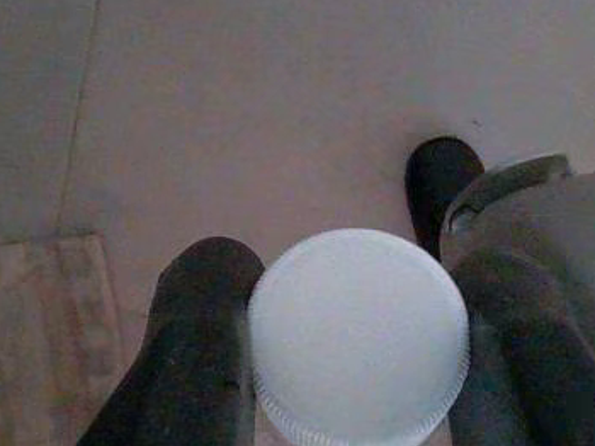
### Which is closer: point (352,135), point (277,290)?
Point (277,290).

### Which is closer: point (187,409), point (378,36)?
Point (187,409).

### So how far away from us is point (90,245) in this picture? Answer in inches.
26.0 inches.

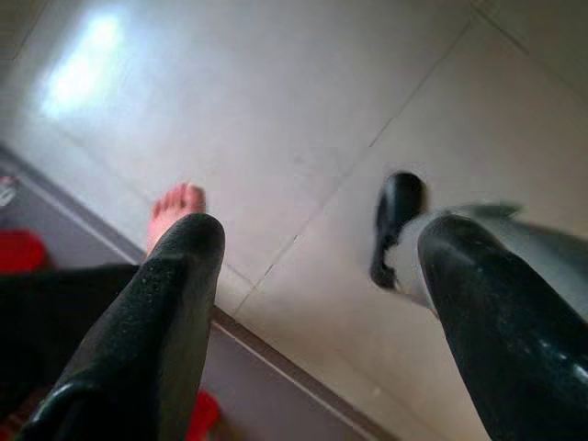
### So how far away from us is point (56,180) in this picture? Answer in inches.
27.8 inches.

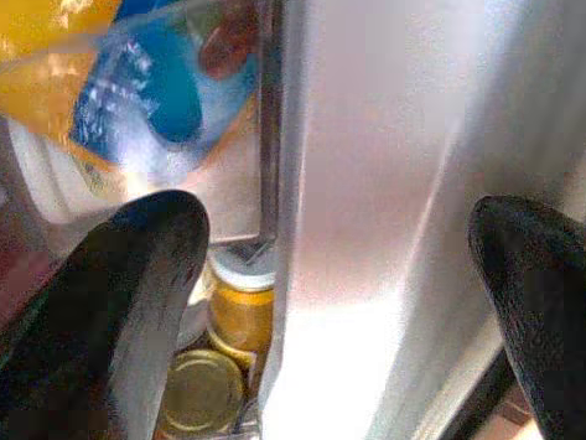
### So how far away from us is point (87,275) in this picture? Answer in inches.
2.8 inches.

